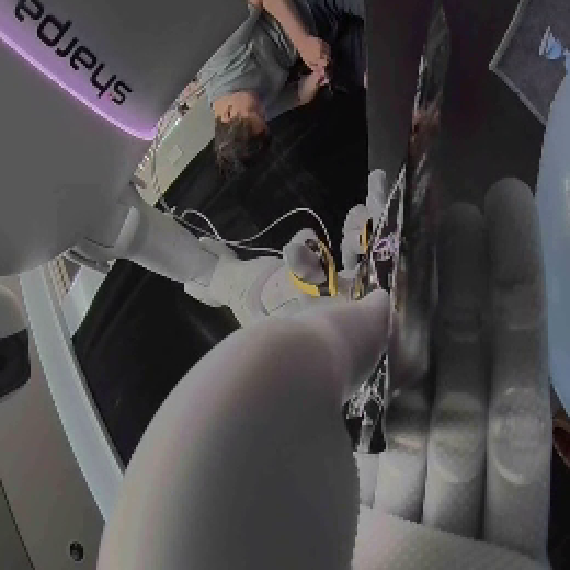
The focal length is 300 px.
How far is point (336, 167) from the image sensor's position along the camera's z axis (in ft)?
4.72

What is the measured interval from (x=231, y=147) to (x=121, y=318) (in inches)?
45.72

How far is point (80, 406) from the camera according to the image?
1.60 m

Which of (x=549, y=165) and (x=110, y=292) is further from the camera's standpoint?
(x=110, y=292)

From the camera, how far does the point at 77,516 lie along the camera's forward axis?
1.11m

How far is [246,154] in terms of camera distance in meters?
1.11

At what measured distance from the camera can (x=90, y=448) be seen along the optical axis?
57.28 inches

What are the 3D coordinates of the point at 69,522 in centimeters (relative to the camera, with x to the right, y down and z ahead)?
(-112.1, 86.2, 104.9)

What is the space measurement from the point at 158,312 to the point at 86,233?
1393 mm

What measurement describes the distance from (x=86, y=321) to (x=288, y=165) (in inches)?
61.42

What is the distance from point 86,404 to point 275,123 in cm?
178.8

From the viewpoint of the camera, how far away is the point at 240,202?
1570 mm

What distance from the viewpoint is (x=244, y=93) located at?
1019 millimetres

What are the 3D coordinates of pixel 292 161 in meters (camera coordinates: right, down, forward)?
(0.032, -0.517, 1.517)

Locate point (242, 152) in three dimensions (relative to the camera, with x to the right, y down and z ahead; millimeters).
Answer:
(-164, -404, 1099)

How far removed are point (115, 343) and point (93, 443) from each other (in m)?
0.52

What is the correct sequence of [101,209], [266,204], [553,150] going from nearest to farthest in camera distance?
[553,150] → [101,209] → [266,204]

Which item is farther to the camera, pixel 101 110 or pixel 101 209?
pixel 101 209

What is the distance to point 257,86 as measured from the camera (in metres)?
1.03

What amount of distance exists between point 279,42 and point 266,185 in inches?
25.38

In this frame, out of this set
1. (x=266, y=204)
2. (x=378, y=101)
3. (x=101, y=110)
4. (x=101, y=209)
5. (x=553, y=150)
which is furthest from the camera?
(x=266, y=204)

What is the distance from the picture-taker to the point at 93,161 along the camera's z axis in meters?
0.24
